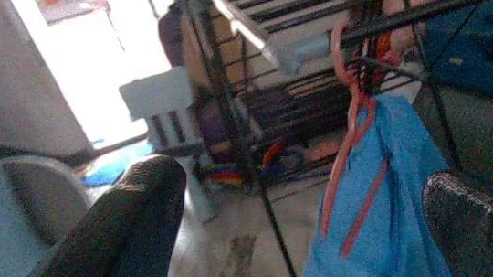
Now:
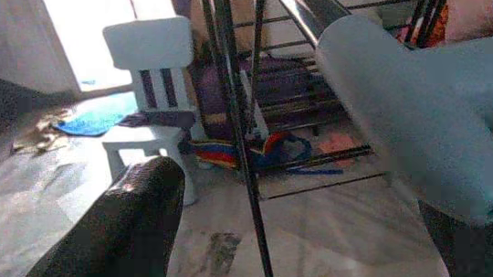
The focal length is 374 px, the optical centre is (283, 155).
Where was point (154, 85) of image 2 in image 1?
[165, 126]
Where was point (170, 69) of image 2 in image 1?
[176, 111]
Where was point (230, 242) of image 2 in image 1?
[248, 242]
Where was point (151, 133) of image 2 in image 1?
hidden
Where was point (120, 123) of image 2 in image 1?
hidden
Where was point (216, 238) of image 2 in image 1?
[236, 241]
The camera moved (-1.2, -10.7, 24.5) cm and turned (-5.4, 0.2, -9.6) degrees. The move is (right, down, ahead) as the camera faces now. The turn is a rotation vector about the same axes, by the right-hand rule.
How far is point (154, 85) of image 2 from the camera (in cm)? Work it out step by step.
Same point in image 1: (165, 126)
Lens distortion: small
Without the rotation = (165, 126) rotated by (5.4, -0.2, 9.6) degrees = (171, 70)
Parallax in x = 171 − 154 = 17 px
Pixels from centre = 171 − 283 = -112 px
Depth = (focal length × move right − pixels from centre × move ahead) / parallax = (374 × (-1.2) − (-112) × 24.5) / 17 = (-448.8 − (-2744)) / 17 = 2295.2 / 17 = 135.0 cm
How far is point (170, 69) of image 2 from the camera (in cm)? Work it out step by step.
Same point in image 1: (176, 111)
Lens distortion: small
Without the rotation = (176, 111) rotated by (5.4, -0.2, 9.6) degrees = (185, 57)
Parallax in x = 185 − 170 = 15 px
Pixels from centre = 185 − 283 = -98 px
Depth = (focal length × move right − pixels from centre × move ahead) / parallax = (374 × (-1.2) − (-98) × 24.5) / 15 = (-448.8 − (-2401)) / 15 = 1952.2 / 15 = 130.1 cm
